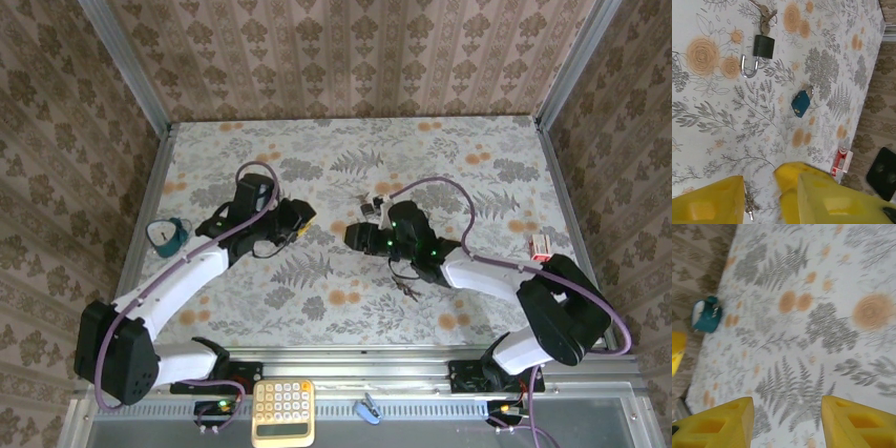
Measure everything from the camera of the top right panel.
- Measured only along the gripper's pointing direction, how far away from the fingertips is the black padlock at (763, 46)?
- 231 mm
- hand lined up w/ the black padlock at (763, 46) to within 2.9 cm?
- yes
